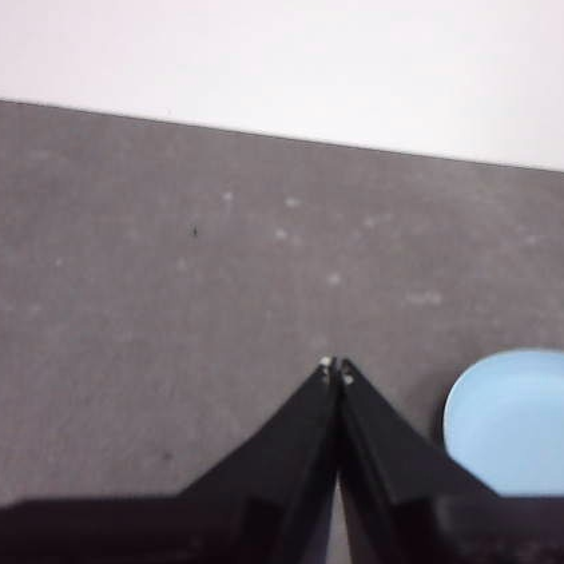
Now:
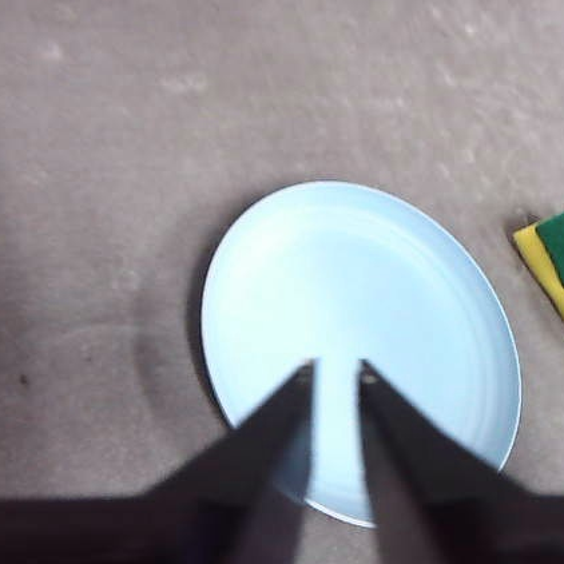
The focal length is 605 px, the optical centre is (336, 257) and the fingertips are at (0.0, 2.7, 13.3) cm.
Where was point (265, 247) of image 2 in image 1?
[494, 400]
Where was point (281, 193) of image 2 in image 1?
[505, 354]
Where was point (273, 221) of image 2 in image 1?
[500, 381]
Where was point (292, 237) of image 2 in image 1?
[519, 397]
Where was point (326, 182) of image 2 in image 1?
[547, 351]
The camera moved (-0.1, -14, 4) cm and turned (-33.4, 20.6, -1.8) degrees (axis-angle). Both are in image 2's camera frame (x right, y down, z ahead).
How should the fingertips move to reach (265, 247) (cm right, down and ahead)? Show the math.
Match in image 1: (494, 400)
Lens distortion: small
Corrected for the turn = (494, 400) rotated by (33.4, -20.6, 1.8) degrees = (269, 34)
Disparity in y = 34 - 247 = -213 px
Pixels from centre = 34 - 257 = -223 px
Depth = (focal length * move down - pixels from centre * move ahead) / disparity = (605 * (-14) - (-223) * 4) / (-213) = (-8470 - (-892)) / (-213) = -7578 / (-213) = 35.6 cm
Right of the camera = (x - centre x) * depth / focal length = (265 - 336) * 35.6 / 605 = -4.2 cm
Down from the camera = (y - centre y) * depth / focal length = (247 - 257) * 35.6 / 605 = -0.6 cm
Offset = (right, down, depth) - fingertips = (-4.2, -0.6, 35.6) - (0.0, 2.7, 13.3) = (-4.2, -3.3, 22.3) cm
Between the fingers? no
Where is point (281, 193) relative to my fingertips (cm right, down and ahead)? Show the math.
Match in image 1: (505, 354)
Lens distortion: small
Corrected for the turn = (505, 354) rotated by (33.4, -20.6, 1.8) degrees = (284, -15)
Disparity in y = -15 - 193 = -208 px
Pixels from centre = -15 - 257 = -272 px
Depth = (focal length * move down - pixels from centre * move ahead) / disparity = (605 * (-14) - (-272) * 4) / (-208) = (-8470 - (-1088)) / (-208) = -7382 / (-208) = 35.5 cm
Right of the camera = (x - centre x) * depth / focal length = (281 - 336) * 35.5 / 605 = -3.2 cm
Down from the camera = (y - centre y) * depth / focal length = (193 - 257) * 35.5 / 605 = -3.8 cm
Offset = (right, down, depth) - fingertips = (-3.2, -3.8, 35.5) - (0.0, 2.7, 13.3) = (-3.2, -6.5, 22.2) cm
Between the fingers? no
